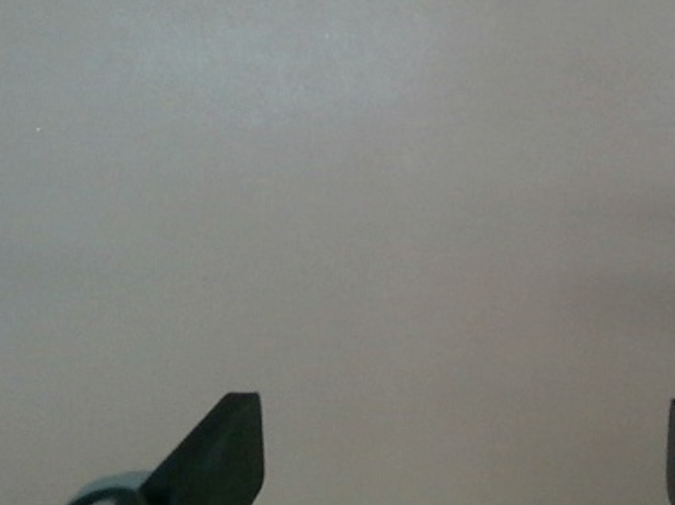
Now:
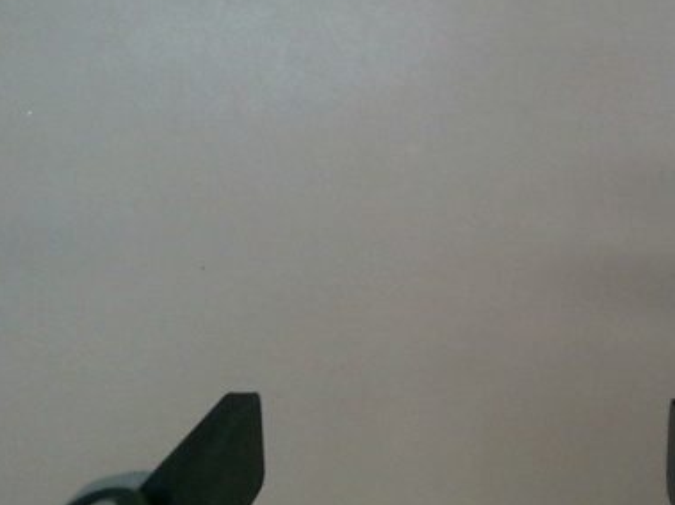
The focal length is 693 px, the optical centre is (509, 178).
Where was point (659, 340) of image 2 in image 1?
[651, 344]
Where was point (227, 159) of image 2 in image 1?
[228, 171]
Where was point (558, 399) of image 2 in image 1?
[552, 403]
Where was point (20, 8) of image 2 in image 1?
[30, 28]
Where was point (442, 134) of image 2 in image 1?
[436, 144]
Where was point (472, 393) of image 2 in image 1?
[468, 399]
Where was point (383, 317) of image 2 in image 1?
[381, 324]
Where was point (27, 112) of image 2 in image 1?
[35, 128]
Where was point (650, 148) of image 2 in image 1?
[639, 156]
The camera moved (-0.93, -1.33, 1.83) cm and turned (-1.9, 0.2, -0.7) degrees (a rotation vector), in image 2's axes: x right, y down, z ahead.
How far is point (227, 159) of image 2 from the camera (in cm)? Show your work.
Same point in image 1: (228, 171)
Lens distortion: small
With the camera's turn undone = (228, 171) rotated by (1.9, -0.2, 0.7) degrees = (225, 145)
Disparity in y = 145 - 159 = -14 px
Pixels from centre = 145 - 178 = -33 px
Depth = (focal length * move down - pixels from centre * move ahead) / disparity = (693 * (-1.33) - (-33) * 1.83) / (-14) = (-921.69 - (-60.39)) / (-14) = -861.3 / (-14) = 61.5 cm
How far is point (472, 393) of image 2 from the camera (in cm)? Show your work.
Same point in image 1: (468, 399)
Lens distortion: small
With the camera's turn undone = (468, 399) rotated by (1.9, -0.2, 0.7) degrees = (463, 373)
Disparity in y = 373 - 393 = -20 px
Pixels from centre = 373 - 178 = 195 px
Depth = (focal length * move down - pixels from centre * move ahead) / disparity = (693 * (-1.33) - 195 * 1.83) / (-20) = (-921.69 - 356.85) / (-20) = -1278.54 / (-20) = 63.9 cm
